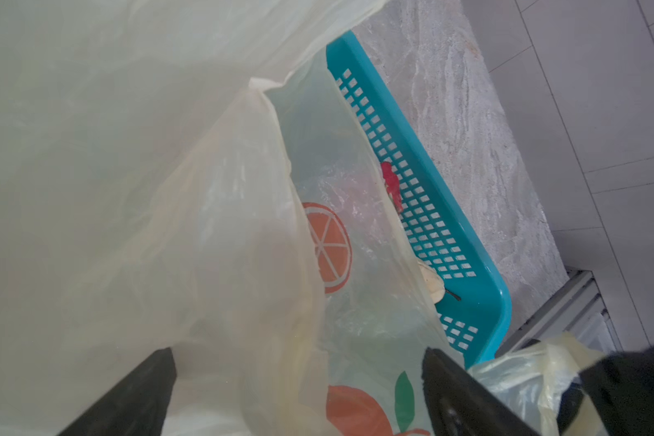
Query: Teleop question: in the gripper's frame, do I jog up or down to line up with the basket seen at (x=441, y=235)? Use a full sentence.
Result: For pointing at the basket seen at (x=441, y=235), the required vertical shift in the gripper frame is down.
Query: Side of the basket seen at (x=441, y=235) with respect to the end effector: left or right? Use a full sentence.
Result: With the gripper as reference, the basket seen at (x=441, y=235) sits to the right.
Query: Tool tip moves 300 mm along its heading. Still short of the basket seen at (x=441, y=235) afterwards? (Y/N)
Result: N
